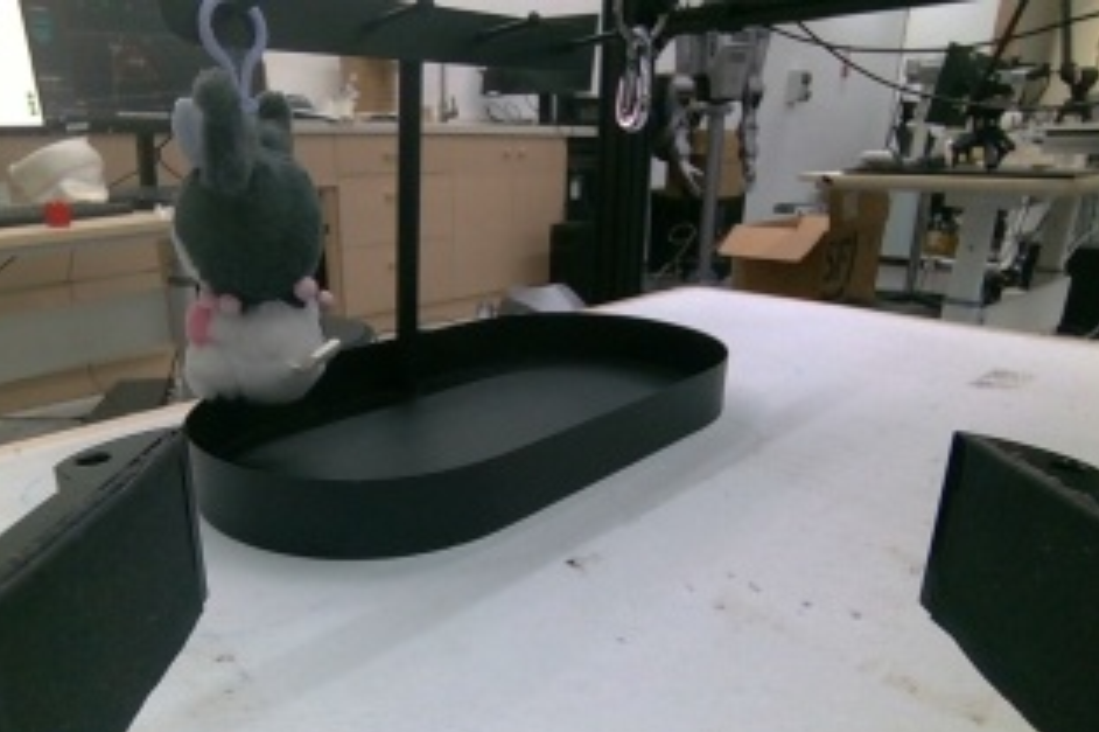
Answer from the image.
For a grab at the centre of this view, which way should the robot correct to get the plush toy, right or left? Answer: left
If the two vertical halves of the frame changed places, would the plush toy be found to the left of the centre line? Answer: no
